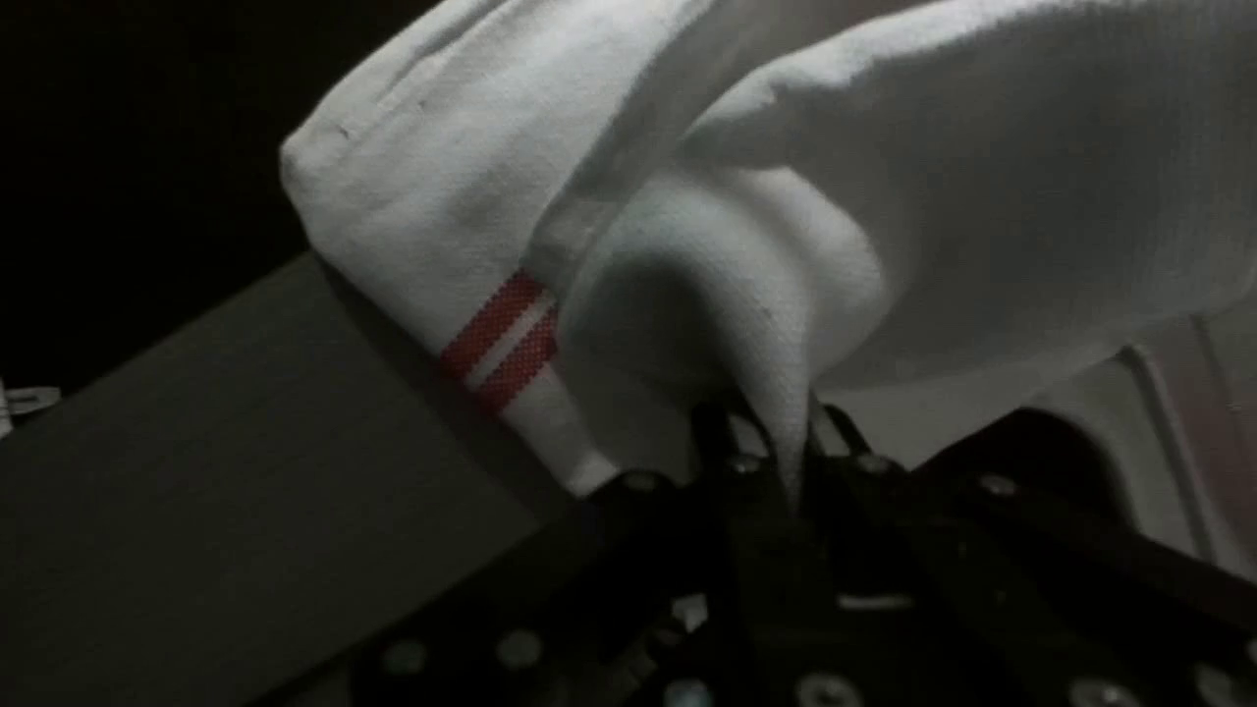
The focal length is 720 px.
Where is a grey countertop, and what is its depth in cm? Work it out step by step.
Position in the image: (245, 512)
Endpoints: (136, 358), (322, 662)
Size in the image = √((322 - 136)² + (662 - 358)²) = 356 px
Real size ≈ 11.2 cm
Distance from the camera = focal length · real size / size in the image = 720 · 11.2 / 356 = 22.7 cm
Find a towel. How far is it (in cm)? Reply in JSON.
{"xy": [452, 188], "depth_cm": 17.8}
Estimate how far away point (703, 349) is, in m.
0.155
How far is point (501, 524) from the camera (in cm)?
22.7
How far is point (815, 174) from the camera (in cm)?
14.5
